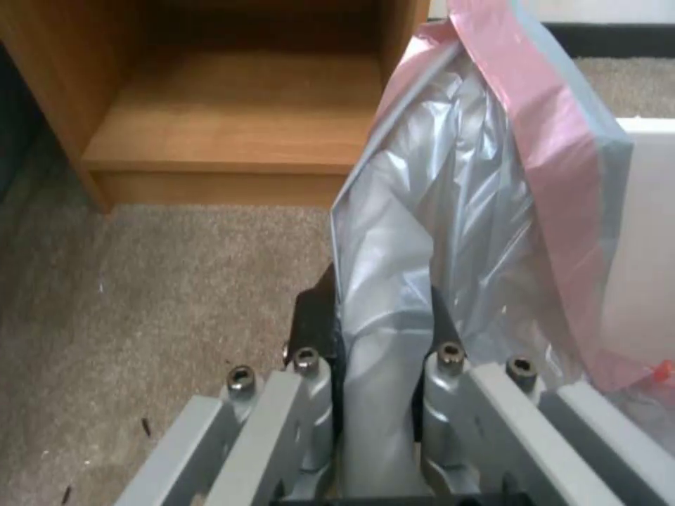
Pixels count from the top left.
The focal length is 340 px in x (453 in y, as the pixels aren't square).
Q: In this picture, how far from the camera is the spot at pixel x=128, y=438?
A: around 13.6 in
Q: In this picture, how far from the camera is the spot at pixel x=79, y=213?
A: around 18.2 in
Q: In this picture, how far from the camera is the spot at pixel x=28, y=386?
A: around 14.4 in
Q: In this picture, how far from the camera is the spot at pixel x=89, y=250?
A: around 17.3 in
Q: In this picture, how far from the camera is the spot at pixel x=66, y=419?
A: around 13.8 in
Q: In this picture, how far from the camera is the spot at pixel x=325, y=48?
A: around 21.3 in
